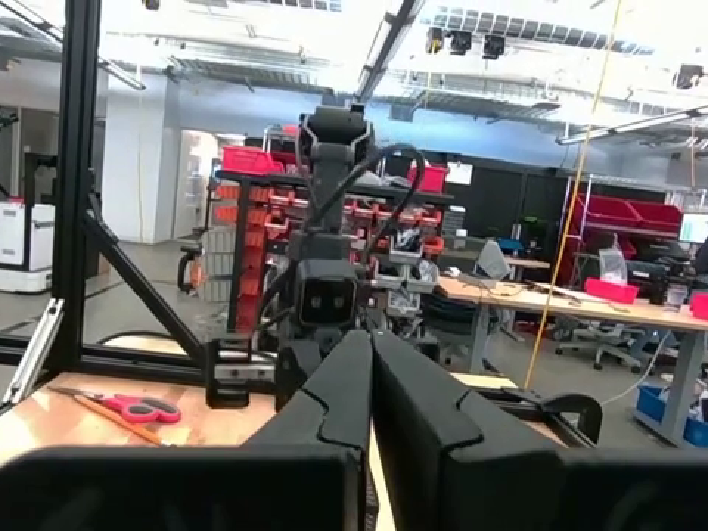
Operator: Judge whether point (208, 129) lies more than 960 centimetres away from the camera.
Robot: no
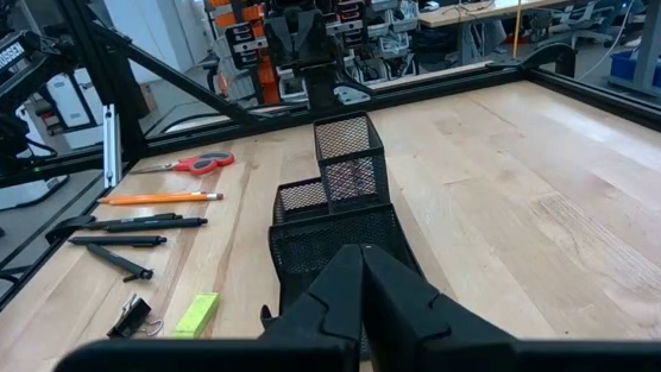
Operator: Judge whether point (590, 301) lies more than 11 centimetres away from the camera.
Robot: yes
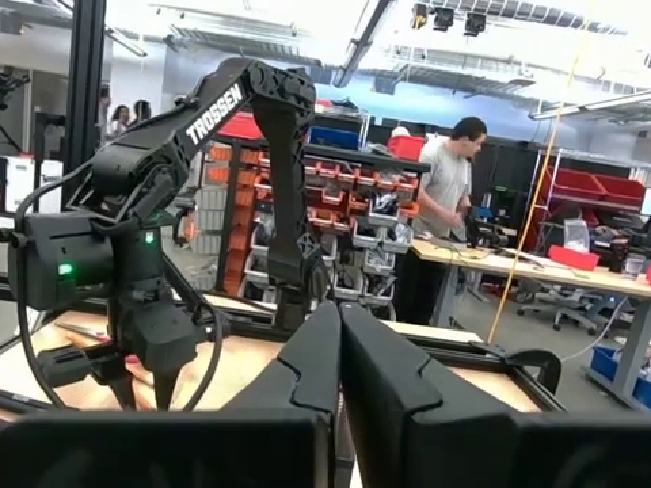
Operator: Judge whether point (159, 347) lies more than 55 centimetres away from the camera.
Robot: no
